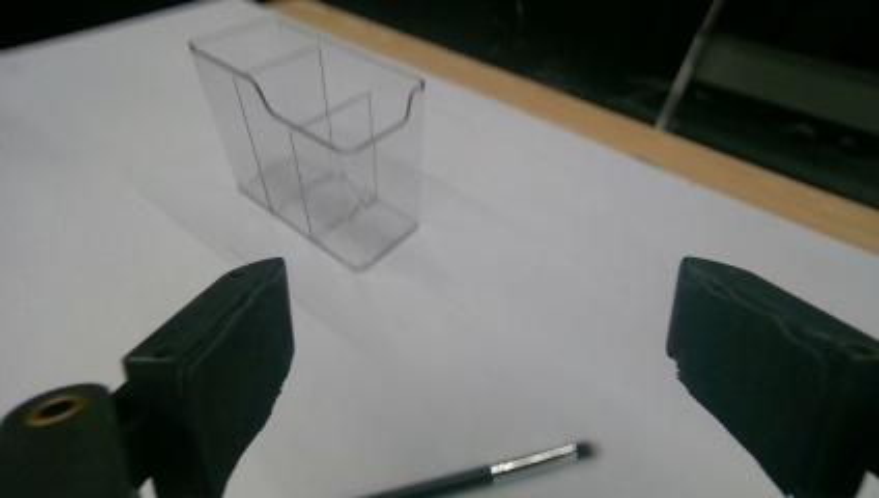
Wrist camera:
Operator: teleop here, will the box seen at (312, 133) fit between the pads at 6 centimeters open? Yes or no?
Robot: no
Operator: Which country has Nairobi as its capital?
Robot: Nairobi is the capital of Kenya.
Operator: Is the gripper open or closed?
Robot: It is open.
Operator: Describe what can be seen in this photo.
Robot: A clear plastic container with dividers stands on a white surface with a wooden edge behind it. A brush with a dark handle and a silver band lies in the foreground, between two dark gripper fingers. The background past the edge is dark.
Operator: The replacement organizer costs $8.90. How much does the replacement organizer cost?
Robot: The replacement organizer costs $8.90.
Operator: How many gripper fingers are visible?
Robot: Two gripper fingers are visible.
